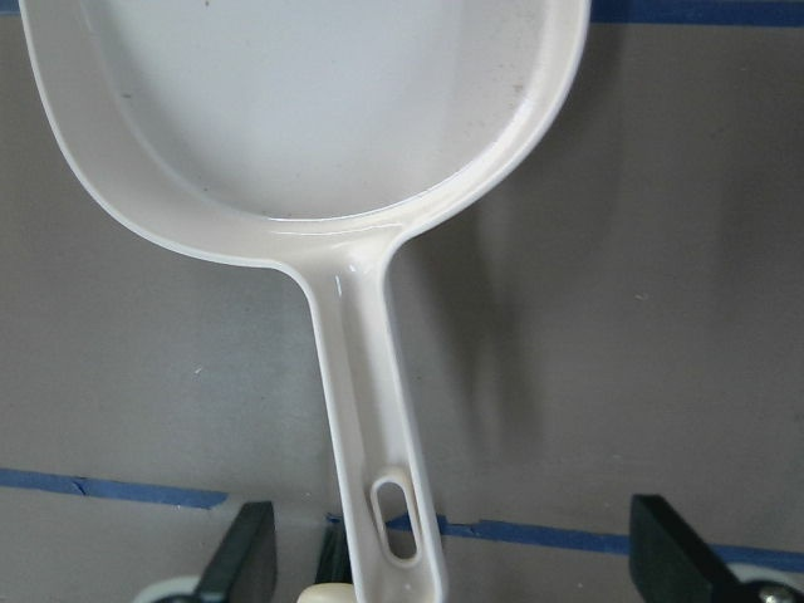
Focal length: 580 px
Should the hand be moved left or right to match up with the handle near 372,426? Left.
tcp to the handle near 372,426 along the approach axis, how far 5.3 centimeters.
